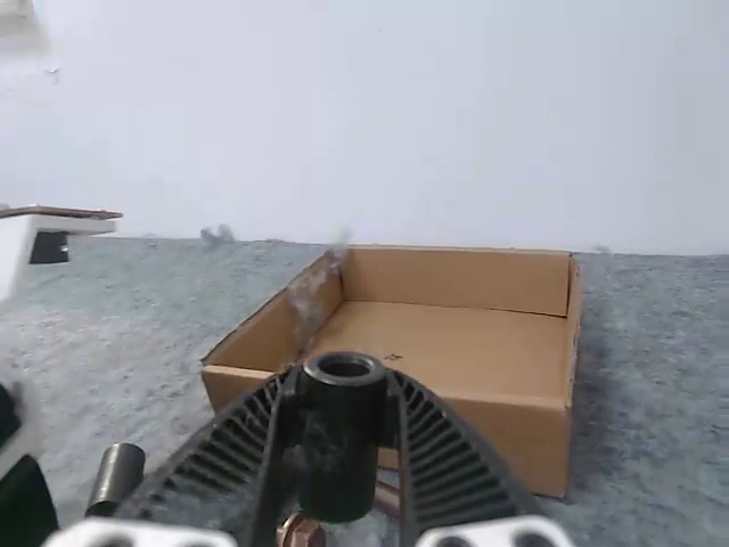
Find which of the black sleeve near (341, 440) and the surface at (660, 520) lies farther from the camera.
the surface at (660, 520)
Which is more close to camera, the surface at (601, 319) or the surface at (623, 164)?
the surface at (601, 319)
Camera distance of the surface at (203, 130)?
around 623mm
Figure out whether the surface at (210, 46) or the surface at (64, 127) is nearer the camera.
the surface at (210, 46)
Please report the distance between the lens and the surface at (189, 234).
around 690mm
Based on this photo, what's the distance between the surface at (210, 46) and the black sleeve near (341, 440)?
around 562mm
